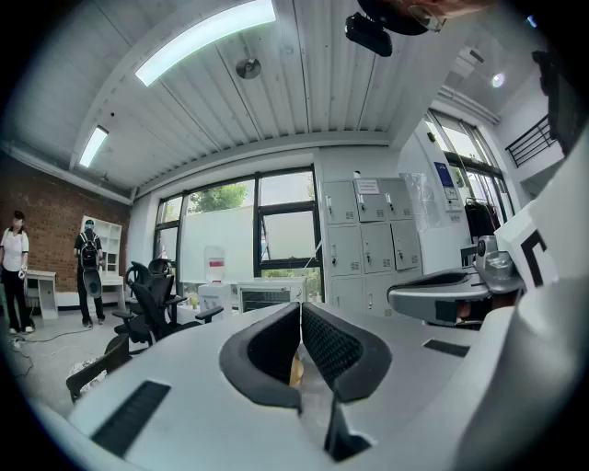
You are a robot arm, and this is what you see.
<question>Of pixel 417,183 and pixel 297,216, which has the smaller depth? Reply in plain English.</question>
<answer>Weighing pixel 417,183 against pixel 297,216 for camera distance, the nearer is pixel 417,183.</answer>
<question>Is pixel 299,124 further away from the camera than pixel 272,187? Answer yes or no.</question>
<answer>No</answer>
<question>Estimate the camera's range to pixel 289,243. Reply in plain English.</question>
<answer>In this image, the depth of pixel 289,243 is roughly 2.1 m.</answer>
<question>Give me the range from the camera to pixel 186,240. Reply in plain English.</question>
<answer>The distance from the camera to pixel 186,240 is 2.2 m.</answer>
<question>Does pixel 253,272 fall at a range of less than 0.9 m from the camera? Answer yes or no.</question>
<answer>No</answer>
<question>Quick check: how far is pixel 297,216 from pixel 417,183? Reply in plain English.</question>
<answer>Pixel 297,216 and pixel 417,183 sit about 1.6 m from each other.</answer>
